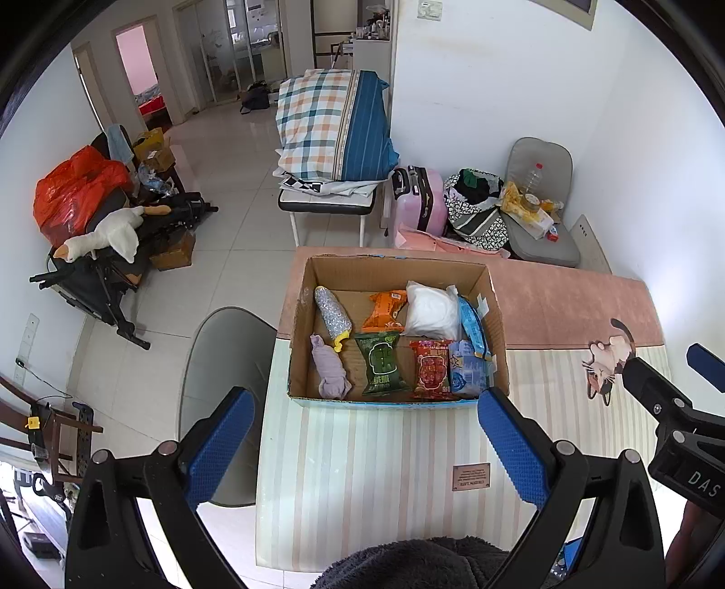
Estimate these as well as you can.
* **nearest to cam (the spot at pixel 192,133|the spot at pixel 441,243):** The spot at pixel 441,243
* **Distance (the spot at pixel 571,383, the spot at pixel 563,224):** 109.3 centimeters
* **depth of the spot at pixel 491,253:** 113.1 centimeters
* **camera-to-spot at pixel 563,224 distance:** 115.7 centimeters
